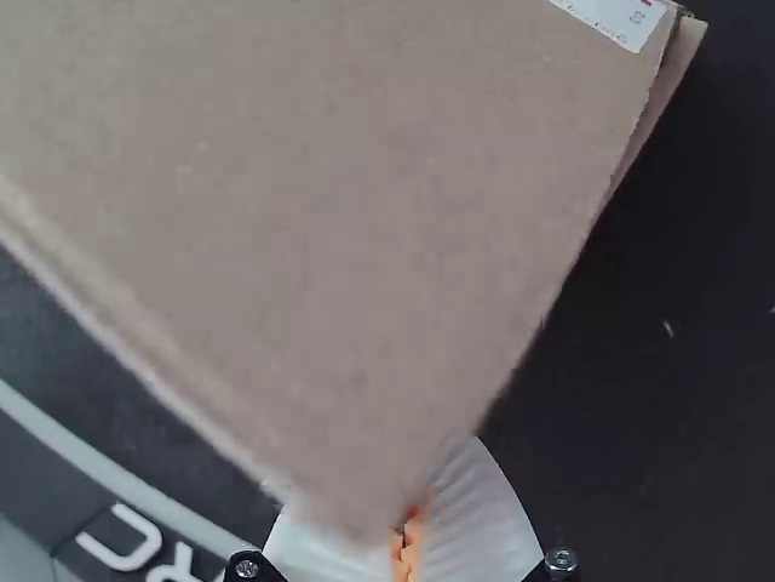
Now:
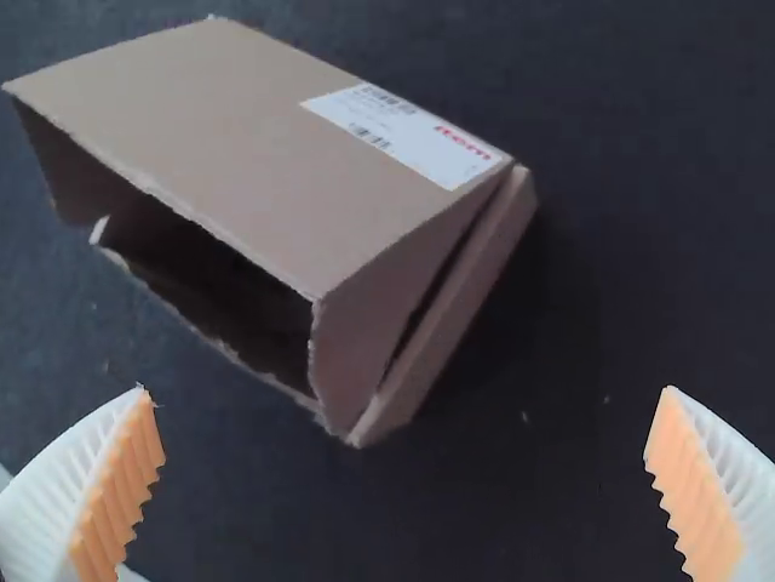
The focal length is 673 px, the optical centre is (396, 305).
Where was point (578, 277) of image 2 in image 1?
[739, 138]
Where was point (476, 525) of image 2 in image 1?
[592, 467]
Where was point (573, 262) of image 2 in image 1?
[732, 117]
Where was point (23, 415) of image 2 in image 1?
[13, 331]
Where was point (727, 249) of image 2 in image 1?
out of view
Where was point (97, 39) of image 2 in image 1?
out of view
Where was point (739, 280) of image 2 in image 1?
out of view
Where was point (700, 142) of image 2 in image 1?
out of view
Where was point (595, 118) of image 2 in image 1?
out of view
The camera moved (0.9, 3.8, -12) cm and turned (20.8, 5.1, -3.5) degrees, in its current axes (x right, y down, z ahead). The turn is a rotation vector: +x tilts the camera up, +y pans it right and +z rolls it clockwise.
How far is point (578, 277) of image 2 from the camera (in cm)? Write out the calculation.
Same point in image 1: (739, 138)
Lens distortion: too large to triangulate
Depth by eye ≈ 33.1 cm
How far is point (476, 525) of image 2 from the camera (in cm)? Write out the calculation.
Same point in image 1: (592, 467)
Lens distortion: too large to triangulate
Depth by eye ≈ 33.7 cm
